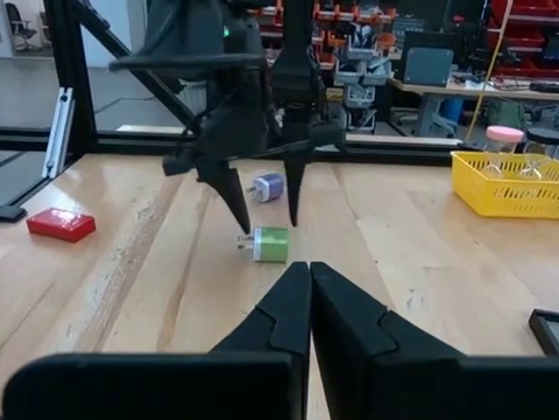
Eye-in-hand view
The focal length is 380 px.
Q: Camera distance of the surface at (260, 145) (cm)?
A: About 30.6 cm from the camera.
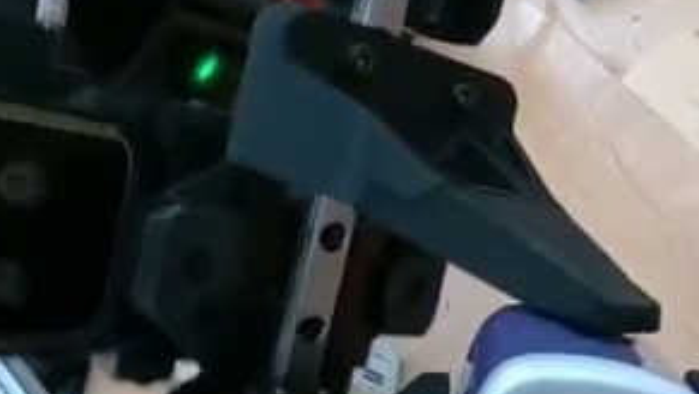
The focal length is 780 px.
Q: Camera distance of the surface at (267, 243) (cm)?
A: About 16.3 cm from the camera.
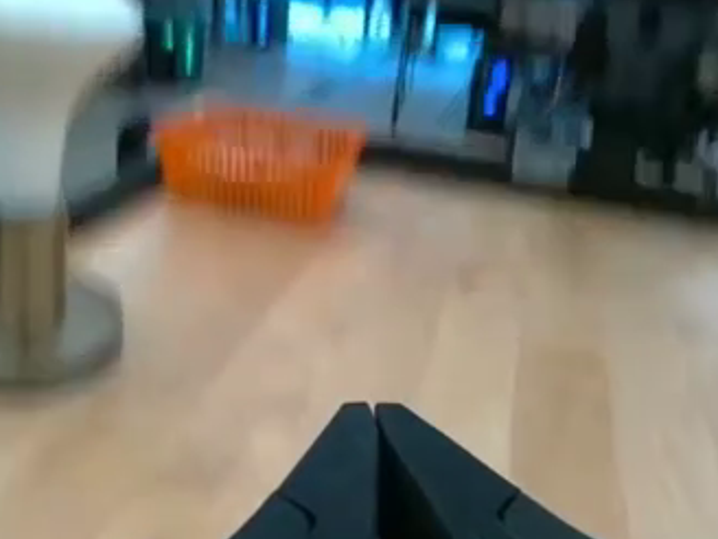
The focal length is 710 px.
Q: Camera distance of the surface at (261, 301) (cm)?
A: About 42.7 cm from the camera.
